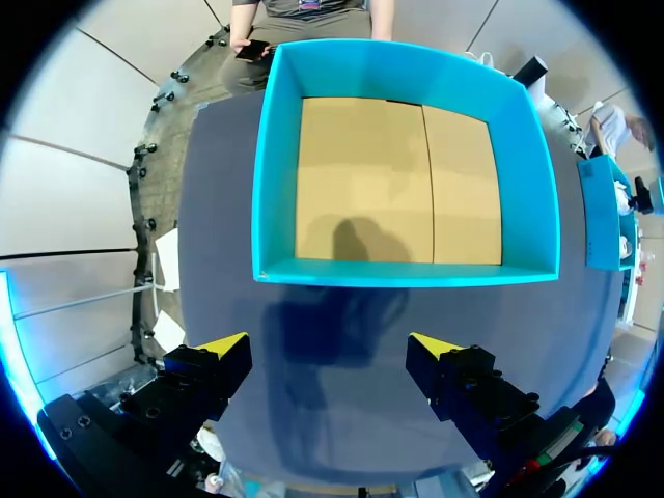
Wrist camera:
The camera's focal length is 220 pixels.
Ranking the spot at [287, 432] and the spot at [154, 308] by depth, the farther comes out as the spot at [154, 308].
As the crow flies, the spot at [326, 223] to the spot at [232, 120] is 27 centimeters.
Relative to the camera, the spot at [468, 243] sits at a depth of 31 centimeters.
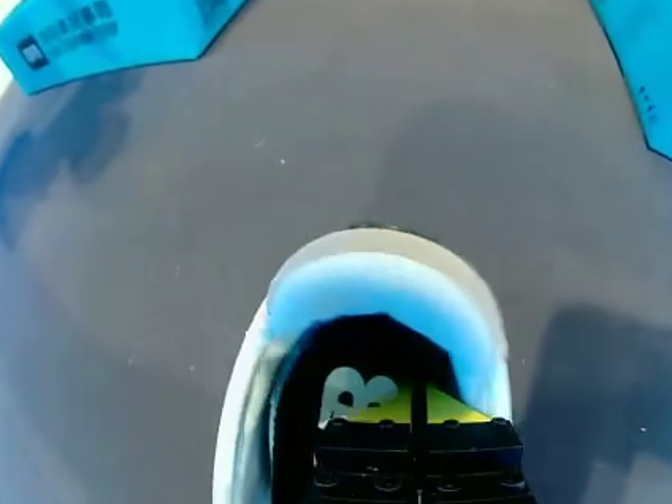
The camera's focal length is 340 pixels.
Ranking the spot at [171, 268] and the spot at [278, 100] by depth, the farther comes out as the spot at [278, 100].
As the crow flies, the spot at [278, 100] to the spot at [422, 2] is 18 centimeters.
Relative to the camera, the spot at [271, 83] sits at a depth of 22 centimeters.
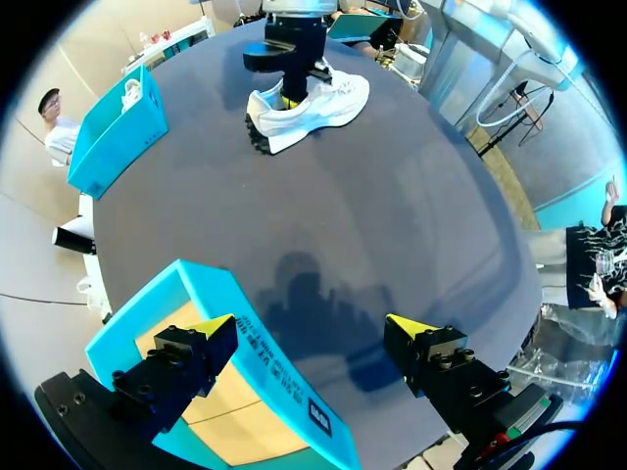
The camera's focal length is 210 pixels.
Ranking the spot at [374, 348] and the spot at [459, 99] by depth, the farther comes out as the spot at [459, 99].
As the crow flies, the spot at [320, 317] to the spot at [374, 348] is 11 centimeters.
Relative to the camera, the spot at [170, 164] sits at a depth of 36 centimeters.
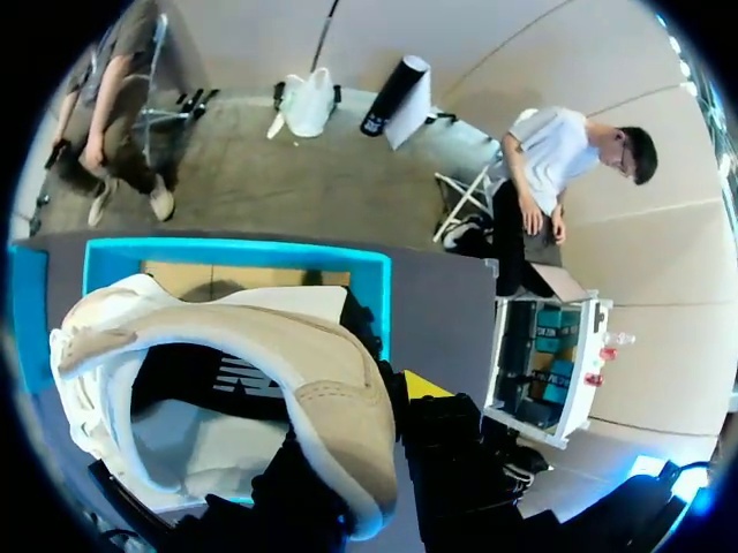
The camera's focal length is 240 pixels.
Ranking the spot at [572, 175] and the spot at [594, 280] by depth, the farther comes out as the spot at [594, 280].
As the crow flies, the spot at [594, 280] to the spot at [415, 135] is 178 centimeters.
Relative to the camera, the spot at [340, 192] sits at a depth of 115 centimeters.
